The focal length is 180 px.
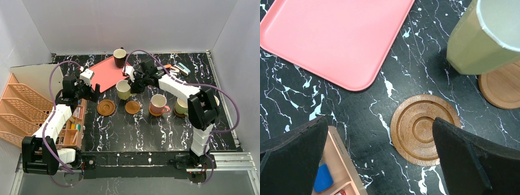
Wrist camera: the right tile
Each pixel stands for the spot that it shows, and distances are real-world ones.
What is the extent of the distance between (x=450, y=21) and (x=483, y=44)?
164 millimetres

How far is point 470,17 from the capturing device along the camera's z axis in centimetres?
17.9

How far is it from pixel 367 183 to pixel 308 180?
17.5cm

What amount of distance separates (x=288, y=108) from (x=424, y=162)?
0.233 meters

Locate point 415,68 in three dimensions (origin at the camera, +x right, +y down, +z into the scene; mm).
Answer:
(43, -48, 298)

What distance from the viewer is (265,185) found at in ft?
0.219

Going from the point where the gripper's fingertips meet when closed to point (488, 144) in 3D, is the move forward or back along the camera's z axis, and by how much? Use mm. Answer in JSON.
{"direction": "back", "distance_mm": 60}

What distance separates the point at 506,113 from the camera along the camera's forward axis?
289mm

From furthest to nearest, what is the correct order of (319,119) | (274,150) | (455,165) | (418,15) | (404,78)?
1. (418,15)
2. (404,78)
3. (319,119)
4. (455,165)
5. (274,150)

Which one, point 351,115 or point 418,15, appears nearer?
point 351,115

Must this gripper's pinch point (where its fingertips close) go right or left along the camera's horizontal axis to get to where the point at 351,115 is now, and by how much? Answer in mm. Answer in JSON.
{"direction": "left", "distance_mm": 53}

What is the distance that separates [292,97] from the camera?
0.282 m

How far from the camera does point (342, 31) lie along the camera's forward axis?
0.994 feet

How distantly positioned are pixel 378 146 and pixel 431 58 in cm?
17.0

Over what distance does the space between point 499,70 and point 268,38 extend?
0.398 m

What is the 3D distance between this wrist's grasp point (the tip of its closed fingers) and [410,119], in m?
0.133

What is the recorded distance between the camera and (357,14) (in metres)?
0.309

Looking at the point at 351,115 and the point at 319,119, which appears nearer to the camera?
the point at 319,119

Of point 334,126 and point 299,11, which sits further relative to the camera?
point 299,11

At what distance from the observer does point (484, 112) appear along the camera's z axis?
0.289m

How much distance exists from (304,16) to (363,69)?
0.479 feet

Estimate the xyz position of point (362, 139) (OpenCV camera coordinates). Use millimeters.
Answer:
(-43, 66, 274)

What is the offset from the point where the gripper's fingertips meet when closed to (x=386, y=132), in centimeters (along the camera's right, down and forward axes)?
(0.3, 3.6, 12.8)

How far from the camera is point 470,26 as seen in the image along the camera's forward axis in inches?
7.12

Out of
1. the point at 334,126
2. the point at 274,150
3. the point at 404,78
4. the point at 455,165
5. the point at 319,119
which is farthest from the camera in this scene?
the point at 404,78

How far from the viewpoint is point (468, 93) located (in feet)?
0.962

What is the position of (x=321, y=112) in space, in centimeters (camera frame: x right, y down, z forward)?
(-11.1, 2.5, 27.9)
